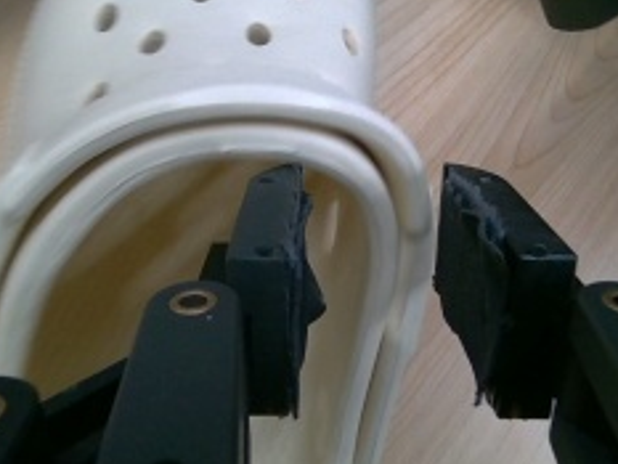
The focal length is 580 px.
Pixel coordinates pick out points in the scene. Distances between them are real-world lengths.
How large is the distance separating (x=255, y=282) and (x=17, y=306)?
0.181 ft

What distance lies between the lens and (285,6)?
14.1 centimetres

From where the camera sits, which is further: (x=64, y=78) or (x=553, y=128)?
(x=553, y=128)

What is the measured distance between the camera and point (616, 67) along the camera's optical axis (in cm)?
25.3

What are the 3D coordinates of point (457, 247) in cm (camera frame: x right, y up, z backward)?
(2.5, -0.3, -9.7)

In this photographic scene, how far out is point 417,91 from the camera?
226 millimetres

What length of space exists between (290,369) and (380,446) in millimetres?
113

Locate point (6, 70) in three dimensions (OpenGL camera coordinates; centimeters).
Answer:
(-10.2, 5.5, -19.2)

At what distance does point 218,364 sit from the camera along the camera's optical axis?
0.208ft

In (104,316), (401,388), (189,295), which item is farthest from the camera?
(401,388)

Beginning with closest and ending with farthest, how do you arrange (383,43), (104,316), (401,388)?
(104,316), (401,388), (383,43)

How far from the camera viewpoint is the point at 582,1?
140mm

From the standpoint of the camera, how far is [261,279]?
77 millimetres

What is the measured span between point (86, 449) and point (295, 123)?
0.075m

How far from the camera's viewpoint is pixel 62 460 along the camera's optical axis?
66 millimetres

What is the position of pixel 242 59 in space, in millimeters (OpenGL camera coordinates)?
(-15, 39, -129)

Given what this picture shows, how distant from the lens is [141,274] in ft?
0.579

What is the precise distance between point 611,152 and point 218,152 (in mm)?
193

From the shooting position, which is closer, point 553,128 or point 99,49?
point 99,49

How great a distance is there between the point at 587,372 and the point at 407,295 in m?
0.077

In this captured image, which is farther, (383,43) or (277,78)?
(383,43)

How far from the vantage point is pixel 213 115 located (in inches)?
4.39

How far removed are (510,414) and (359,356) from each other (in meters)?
0.068
